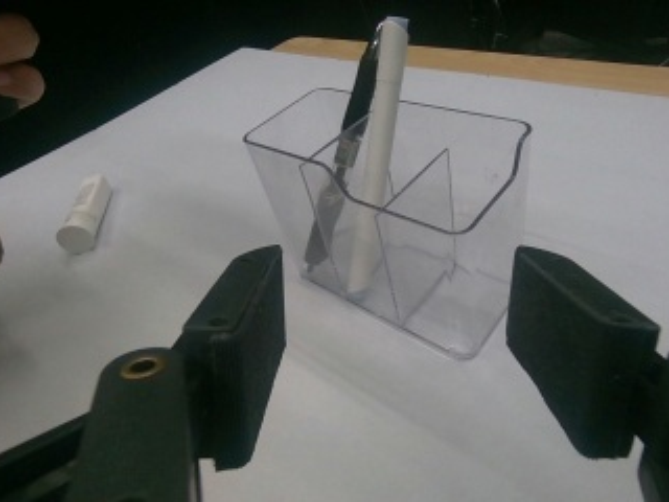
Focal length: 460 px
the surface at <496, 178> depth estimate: 8.4 inches
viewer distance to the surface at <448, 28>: 59.1 inches
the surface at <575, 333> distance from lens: 2.7 inches
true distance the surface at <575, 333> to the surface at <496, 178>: 6.3 inches
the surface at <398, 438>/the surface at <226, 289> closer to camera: The surface at <226, 289>
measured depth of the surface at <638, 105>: 14.0 inches
